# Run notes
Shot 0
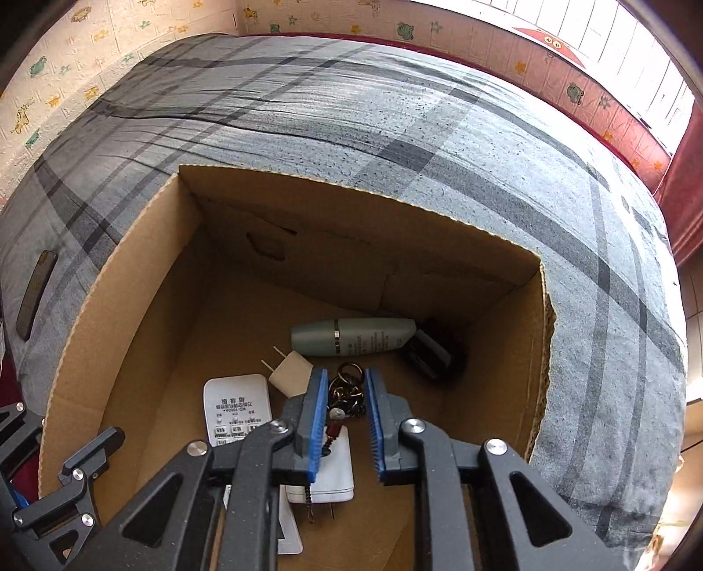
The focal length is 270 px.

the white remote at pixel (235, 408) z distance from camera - 155 mm
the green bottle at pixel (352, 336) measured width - 25 mm
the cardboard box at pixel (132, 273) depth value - 117 mm
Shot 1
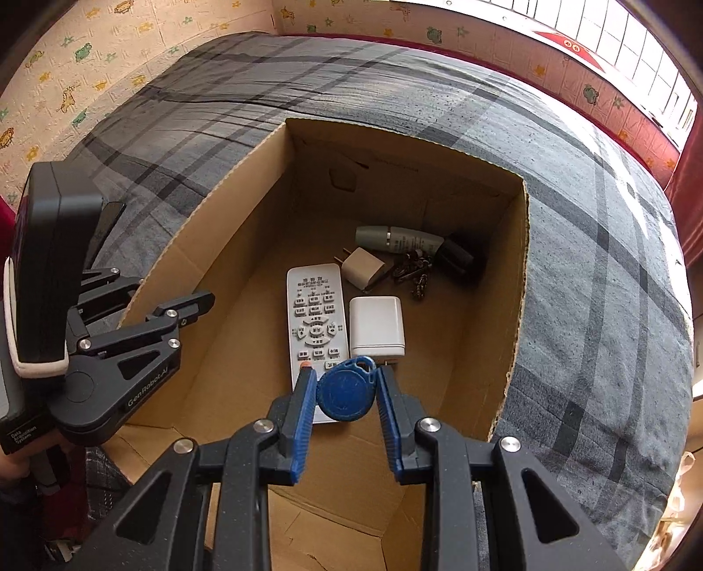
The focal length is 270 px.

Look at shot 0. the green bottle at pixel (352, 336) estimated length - 83 mm
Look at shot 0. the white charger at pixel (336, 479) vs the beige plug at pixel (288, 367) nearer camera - The white charger
